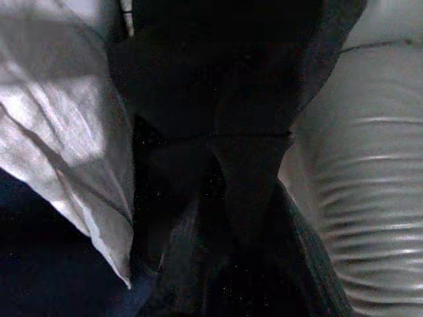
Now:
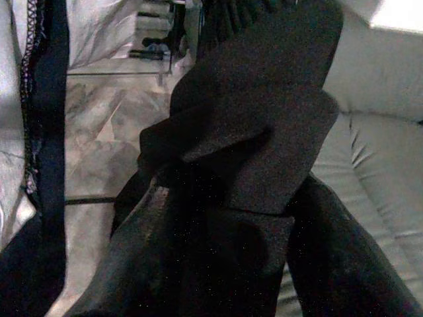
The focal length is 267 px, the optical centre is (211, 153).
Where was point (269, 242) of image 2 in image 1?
on the gripper
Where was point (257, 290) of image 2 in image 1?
on the gripper
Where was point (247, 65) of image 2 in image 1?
moved
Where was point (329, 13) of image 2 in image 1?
moved
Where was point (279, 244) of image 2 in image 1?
on the gripper
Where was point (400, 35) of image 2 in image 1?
out of view
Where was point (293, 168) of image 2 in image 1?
on the gripper
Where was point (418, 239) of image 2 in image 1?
out of view
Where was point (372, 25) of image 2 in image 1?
out of view
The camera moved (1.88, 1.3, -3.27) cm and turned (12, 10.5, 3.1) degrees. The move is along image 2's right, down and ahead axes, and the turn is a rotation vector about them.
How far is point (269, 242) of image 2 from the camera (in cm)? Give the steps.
Same point in image 1: it moves with the camera, so can't triangulate
Depth ~ 6.8 cm
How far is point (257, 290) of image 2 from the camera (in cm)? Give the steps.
Same point in image 1: it moves with the camera, so can't triangulate
Depth ~ 7.2 cm
